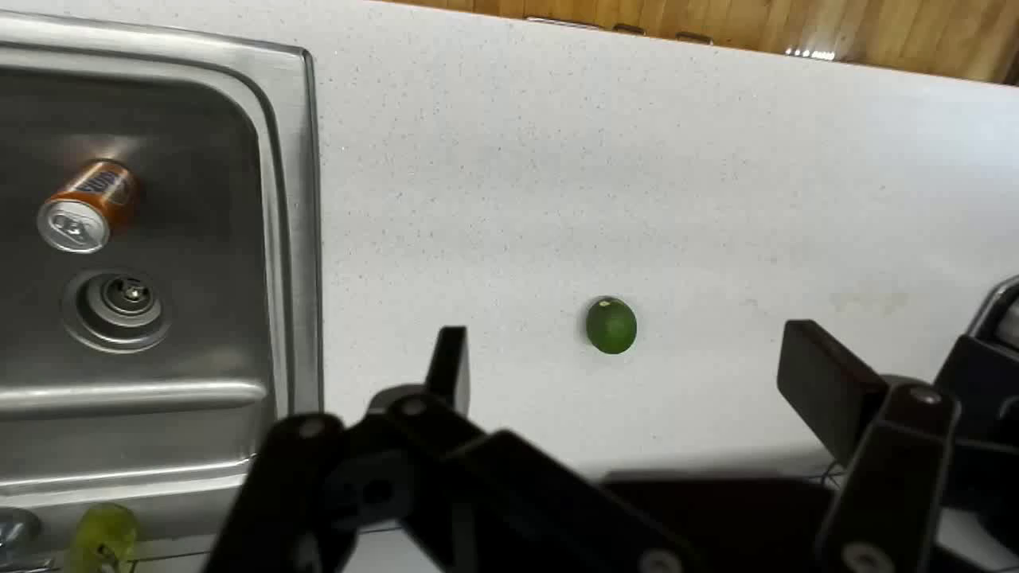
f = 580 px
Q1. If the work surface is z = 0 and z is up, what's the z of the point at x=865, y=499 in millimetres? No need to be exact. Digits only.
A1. 499

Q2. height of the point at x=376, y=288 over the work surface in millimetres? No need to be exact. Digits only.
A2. 0

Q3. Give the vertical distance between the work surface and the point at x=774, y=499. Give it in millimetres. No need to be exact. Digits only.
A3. 490

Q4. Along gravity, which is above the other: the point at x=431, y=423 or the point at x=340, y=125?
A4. point at x=431, y=423

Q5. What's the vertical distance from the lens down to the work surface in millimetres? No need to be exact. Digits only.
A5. 542

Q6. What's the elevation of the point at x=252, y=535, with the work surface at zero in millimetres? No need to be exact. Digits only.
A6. 479

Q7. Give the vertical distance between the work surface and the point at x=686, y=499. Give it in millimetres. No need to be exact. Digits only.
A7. 487

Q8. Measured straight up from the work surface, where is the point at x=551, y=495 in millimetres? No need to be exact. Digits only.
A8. 486

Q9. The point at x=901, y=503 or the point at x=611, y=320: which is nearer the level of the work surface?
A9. point at x=611, y=320

